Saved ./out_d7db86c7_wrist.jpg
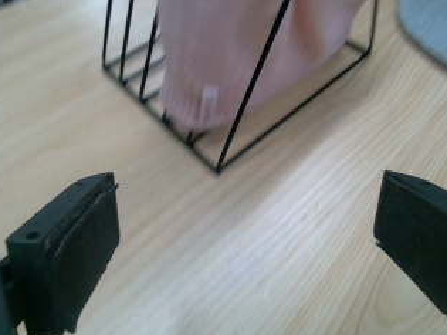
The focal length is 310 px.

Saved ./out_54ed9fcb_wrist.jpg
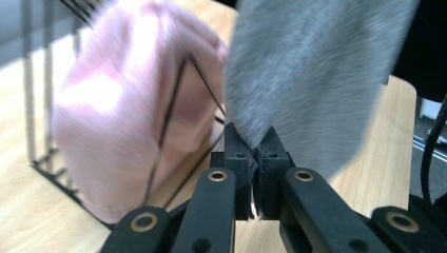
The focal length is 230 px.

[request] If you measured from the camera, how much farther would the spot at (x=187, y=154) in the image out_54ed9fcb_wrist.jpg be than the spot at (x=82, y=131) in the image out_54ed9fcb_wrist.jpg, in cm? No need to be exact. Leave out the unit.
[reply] 16
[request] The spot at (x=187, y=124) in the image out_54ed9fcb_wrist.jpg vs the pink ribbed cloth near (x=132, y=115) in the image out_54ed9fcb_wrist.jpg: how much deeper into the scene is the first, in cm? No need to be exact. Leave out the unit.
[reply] 7
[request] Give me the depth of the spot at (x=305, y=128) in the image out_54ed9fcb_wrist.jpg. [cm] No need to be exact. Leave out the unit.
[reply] 15
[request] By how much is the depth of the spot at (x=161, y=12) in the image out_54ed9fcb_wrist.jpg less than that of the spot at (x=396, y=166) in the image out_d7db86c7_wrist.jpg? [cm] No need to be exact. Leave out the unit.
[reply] 10
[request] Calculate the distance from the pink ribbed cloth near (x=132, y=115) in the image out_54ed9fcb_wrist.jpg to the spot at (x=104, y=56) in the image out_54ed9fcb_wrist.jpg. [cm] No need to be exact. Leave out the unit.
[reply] 4
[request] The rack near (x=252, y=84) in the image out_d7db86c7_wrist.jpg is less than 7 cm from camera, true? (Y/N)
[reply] N
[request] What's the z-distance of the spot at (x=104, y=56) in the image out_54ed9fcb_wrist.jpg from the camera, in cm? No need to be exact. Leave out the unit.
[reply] 13
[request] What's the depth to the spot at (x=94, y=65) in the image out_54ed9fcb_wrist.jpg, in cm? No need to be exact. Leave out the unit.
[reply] 14
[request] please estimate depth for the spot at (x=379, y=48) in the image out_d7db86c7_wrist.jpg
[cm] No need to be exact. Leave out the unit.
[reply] 29
